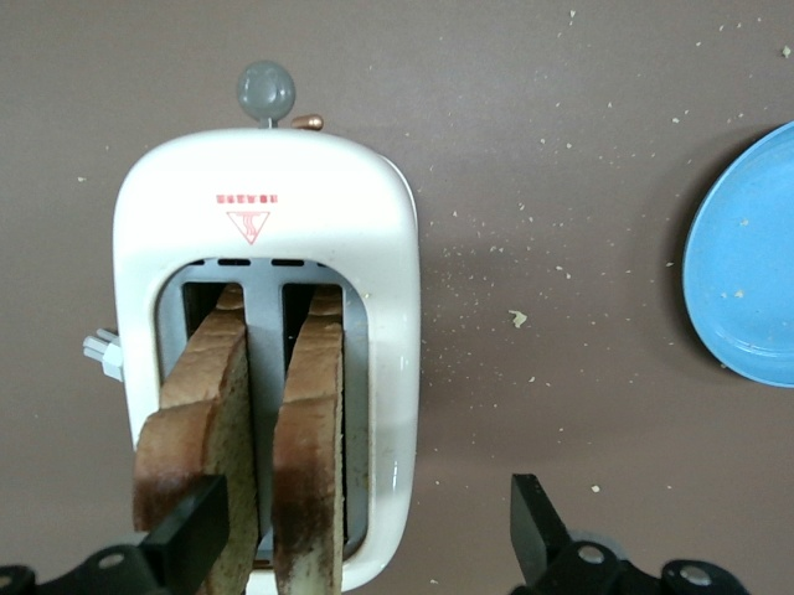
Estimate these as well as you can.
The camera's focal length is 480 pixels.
In this wrist-cam shot, is the outer bread slice seen at [200, 428] right of the fingers? Reply YES or NO.
NO
Depth estimate for the outer bread slice seen at [200, 428], please.
about 15.2 cm
